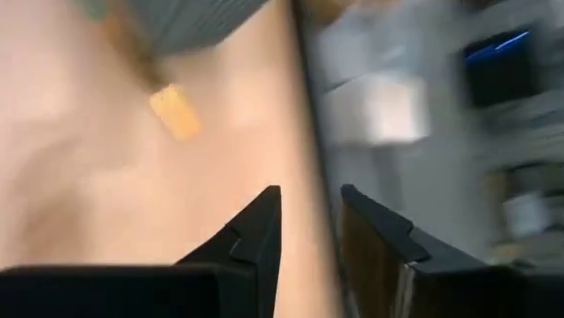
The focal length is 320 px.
Need depth of the point at [238, 153] from the camera. Report lengths in inches. No need to be exact. Reply in plain English. -> The camera's distance to the point at [238, 153] comes out to 13 inches.
Need depth of the point at [176, 117] from the camera. Report lengths in inches. No need to be exact. Reply in plain English. -> The camera's distance to the point at [176, 117] comes out to 12 inches.
Need depth of the point at [372, 309] from the camera. Report lengths in inches. No need to be exact. Reply in plain English. -> The camera's distance to the point at [372, 309] comes out to 3 inches.
Need depth of the point at [265, 105] from the camera. Report lengths in inches. No need to be exact. Reply in plain English. -> The camera's distance to the point at [265, 105] comes out to 14 inches.
